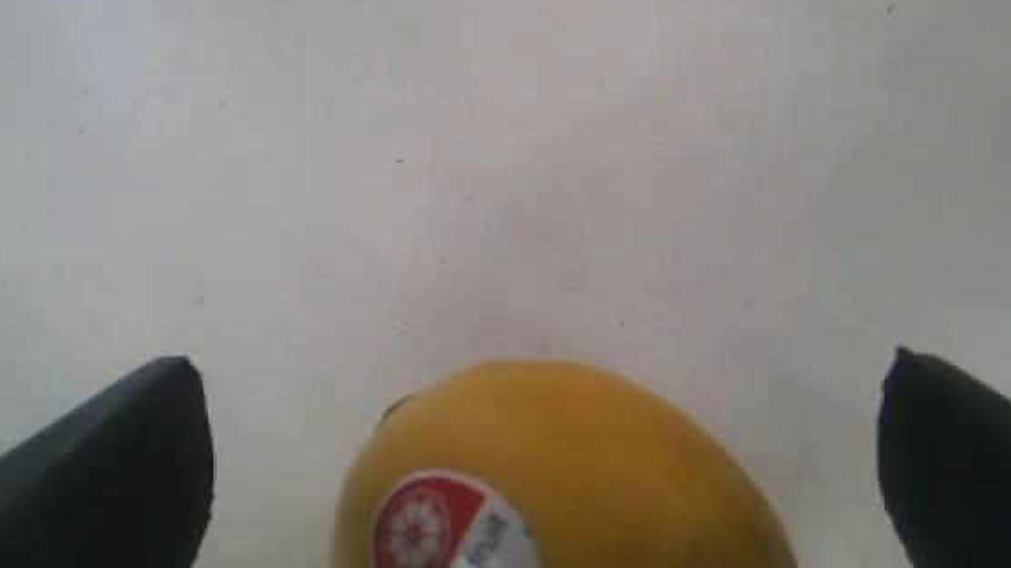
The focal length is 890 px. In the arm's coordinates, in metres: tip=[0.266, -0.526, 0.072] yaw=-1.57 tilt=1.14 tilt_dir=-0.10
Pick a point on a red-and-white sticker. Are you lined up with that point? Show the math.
Red-and-white sticker: pixel (454, 547)
Going straight down, the gripper lands at: (546, 417)
Error right in the image ≈ -0.012 m
Error up in the image ≈ -0.020 m
Image right, in the arm's axes = (cos(yaw), sin(yaw)) = (cos(-1.57), sin(-1.57)) = (0.001, -1.000)
Image up, in the arm's axes = (-sin(yaw), cos(yaw)) = (1.000, 0.001)
Move = error right * image right + error up * image up = -0.012 * (0.001, -1.000) + (-0.020) * (1.000, 0.001) = (-0.020, 0.012) m
Target = tip + move = (0.266, -0.526) + (-0.020, 0.012) = (0.246, -0.514) m
Distance to move = sqrt((-0.020)^2 + 0.012^2) = 0.023 m
Lined up (within 0.02 m)? 0.023 >= 0.02, so no
